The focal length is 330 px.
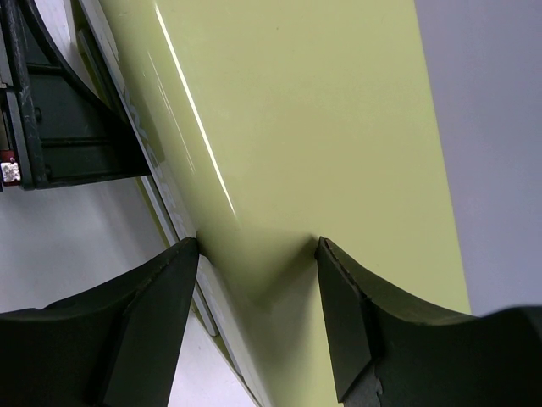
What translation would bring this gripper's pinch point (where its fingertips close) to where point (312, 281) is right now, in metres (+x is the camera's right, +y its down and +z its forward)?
(0.025, 0.017, 0.003)

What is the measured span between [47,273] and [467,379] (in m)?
0.320

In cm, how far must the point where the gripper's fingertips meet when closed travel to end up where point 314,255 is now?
2.7

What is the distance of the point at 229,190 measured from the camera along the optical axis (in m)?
0.131

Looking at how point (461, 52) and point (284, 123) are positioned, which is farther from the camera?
point (461, 52)

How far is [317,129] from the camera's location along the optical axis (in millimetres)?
144

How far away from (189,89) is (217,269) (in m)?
0.073

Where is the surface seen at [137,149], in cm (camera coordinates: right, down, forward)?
(-8.5, -3.8, 21.1)

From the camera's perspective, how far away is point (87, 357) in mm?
60

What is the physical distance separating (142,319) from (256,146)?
77 mm

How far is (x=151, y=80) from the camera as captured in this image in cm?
11.6

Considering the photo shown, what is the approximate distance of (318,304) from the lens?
156 millimetres

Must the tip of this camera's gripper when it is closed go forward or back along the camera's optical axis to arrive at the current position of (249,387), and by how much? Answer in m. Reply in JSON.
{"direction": "forward", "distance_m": 0.057}

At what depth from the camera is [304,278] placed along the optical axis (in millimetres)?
151

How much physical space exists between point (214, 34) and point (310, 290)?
0.371 feet

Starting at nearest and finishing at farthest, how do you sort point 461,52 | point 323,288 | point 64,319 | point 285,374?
point 64,319
point 323,288
point 285,374
point 461,52

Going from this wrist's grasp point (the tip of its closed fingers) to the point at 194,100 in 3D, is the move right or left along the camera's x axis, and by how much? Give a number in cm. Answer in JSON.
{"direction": "left", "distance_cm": 2.2}

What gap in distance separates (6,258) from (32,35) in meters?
0.189

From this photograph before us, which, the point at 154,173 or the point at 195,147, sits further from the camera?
the point at 154,173

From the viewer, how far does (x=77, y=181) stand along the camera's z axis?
182mm

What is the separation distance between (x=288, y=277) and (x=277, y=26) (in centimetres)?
10.4

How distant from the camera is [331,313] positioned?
116mm

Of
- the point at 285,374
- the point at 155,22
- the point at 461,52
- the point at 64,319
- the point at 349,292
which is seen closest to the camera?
the point at 64,319

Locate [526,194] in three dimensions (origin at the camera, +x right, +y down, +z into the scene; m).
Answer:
(0.277, -0.015, 0.356)

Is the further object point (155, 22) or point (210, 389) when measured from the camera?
point (210, 389)

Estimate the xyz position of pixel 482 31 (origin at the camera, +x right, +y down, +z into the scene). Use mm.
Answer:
(210, -176, 327)

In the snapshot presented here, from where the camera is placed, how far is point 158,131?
12.5cm
